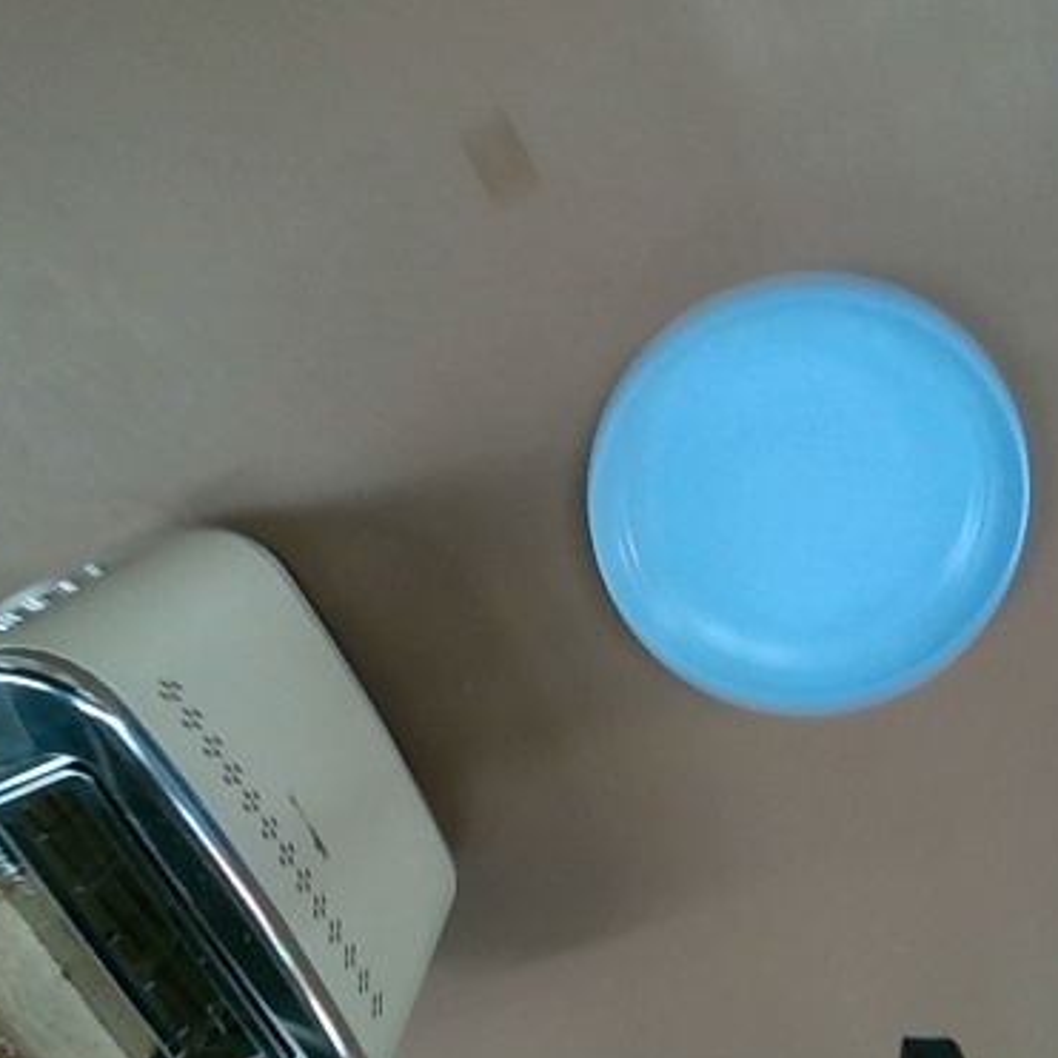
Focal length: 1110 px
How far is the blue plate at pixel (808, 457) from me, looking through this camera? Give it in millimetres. 511 millimetres
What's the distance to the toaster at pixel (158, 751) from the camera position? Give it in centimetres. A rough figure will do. 40 centimetres
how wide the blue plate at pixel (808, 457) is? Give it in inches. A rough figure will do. 8 inches
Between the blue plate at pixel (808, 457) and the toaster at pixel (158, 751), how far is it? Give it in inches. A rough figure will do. 12 inches
